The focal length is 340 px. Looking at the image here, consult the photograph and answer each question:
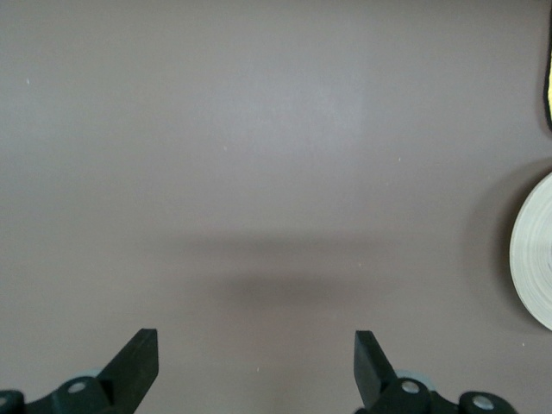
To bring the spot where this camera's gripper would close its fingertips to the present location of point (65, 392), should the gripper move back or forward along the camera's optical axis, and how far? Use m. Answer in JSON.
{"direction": "back", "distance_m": 0.063}

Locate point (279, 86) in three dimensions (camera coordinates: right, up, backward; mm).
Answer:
(0, 193, -520)

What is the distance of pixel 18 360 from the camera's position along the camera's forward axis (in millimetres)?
596

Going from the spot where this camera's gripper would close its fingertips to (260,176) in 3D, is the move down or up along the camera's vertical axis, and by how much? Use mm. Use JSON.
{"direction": "up", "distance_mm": 117}

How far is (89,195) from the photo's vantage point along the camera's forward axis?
1.815 feet

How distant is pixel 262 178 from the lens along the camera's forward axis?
0.537 metres

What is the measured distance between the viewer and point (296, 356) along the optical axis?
574 mm

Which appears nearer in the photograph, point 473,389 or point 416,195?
point 416,195

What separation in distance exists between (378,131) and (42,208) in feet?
1.864

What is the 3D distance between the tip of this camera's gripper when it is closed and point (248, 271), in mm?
396

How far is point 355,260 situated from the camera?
548 mm

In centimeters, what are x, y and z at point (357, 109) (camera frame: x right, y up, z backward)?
(12.3, 15.7, -52.0)

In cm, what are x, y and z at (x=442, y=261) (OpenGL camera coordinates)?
(27.0, -8.4, -54.6)

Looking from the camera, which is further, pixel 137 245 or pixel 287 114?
pixel 137 245

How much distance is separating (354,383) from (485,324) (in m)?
0.243

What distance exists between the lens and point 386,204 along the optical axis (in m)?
0.537

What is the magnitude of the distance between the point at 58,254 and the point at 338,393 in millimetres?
541

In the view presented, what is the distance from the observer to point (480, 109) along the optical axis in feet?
1.685

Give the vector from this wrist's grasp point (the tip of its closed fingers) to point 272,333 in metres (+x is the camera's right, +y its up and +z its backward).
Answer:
(-0.001, -0.147, -0.405)

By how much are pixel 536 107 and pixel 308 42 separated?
1.195 ft

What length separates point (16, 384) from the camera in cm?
60.3

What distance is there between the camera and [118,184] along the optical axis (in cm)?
54.9

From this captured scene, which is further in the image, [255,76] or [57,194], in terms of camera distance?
[57,194]

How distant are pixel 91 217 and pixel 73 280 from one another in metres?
0.118

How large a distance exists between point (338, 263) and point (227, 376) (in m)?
0.280
